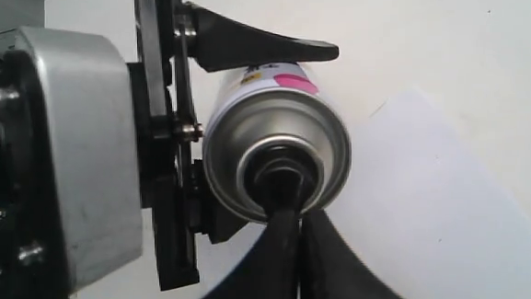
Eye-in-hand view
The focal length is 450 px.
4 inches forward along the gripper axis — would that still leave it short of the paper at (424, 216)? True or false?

true

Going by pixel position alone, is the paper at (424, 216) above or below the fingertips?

above

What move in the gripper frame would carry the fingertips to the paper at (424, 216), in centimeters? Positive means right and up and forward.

9, -8, 17

